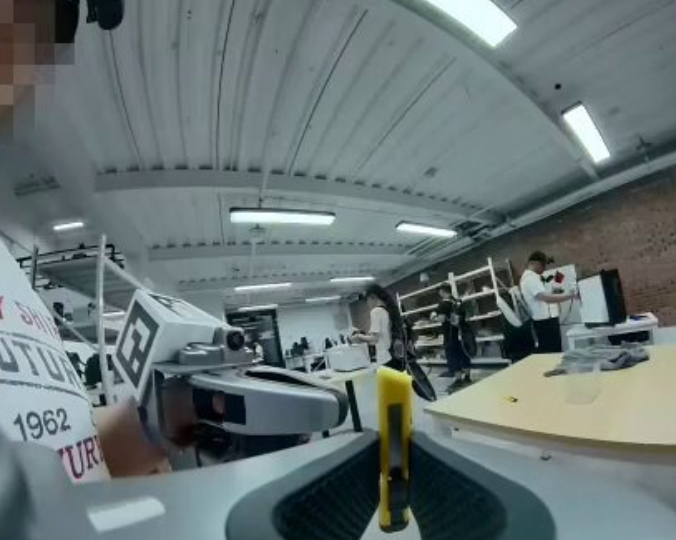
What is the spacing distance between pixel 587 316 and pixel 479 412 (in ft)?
5.996

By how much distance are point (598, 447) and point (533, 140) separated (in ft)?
10.498

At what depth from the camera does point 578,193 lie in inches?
103.42

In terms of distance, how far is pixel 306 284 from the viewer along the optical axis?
5.717 metres

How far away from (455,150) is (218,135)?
2402 mm

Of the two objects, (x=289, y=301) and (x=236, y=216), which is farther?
(x=289, y=301)

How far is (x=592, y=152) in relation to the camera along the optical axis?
174.4 centimetres

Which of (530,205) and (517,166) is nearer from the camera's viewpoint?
(517,166)

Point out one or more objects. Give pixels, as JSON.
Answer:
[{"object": "small clear box", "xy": [583, 378]}, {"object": "yellow utility knife", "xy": [392, 449]}]

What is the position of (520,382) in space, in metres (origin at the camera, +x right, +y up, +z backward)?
(0.807, -0.497, -0.852)

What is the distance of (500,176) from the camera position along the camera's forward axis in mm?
3023

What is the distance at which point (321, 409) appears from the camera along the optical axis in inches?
6.01

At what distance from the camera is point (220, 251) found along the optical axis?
4423 mm

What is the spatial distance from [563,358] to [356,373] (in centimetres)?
188.0

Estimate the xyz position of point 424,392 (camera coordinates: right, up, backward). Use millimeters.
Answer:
(808, -1196, -2145)

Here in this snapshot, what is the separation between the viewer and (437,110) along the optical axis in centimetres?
204.3

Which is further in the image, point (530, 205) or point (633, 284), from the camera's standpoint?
point (530, 205)

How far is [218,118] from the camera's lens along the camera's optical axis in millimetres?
1987
